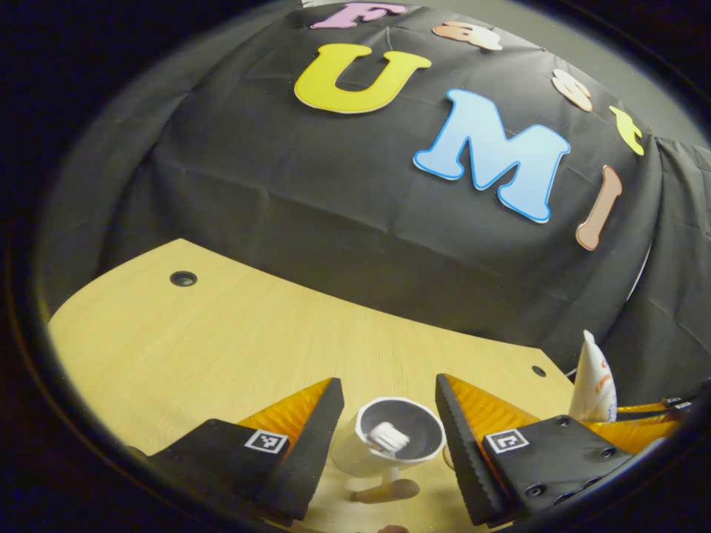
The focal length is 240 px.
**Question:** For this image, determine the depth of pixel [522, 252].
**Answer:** Approximately 53.1 centimetres

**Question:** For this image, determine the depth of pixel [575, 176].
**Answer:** Approximately 42.4 centimetres

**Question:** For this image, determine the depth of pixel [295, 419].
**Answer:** Approximately 8.3 centimetres

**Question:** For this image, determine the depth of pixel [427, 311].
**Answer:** Approximately 59.4 centimetres

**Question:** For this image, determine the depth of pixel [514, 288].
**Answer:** Approximately 56.3 centimetres

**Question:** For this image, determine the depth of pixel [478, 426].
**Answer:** Approximately 6.7 centimetres

